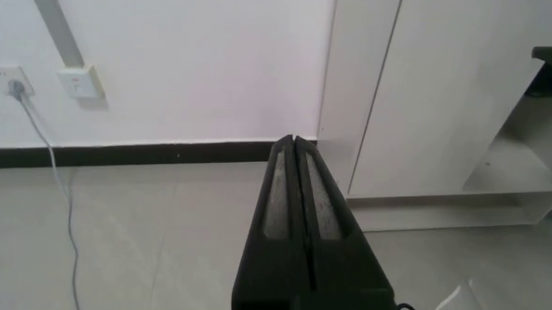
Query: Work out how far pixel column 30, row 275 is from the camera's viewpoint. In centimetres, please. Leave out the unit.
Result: 55.2
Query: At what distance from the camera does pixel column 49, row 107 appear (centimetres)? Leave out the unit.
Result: 62.7
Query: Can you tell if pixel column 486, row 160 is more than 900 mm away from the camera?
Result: No.
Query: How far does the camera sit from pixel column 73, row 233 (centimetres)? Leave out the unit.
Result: 61.3
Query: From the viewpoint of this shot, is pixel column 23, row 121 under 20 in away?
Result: No.
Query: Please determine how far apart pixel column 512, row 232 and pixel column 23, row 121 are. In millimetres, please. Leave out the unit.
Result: 1102
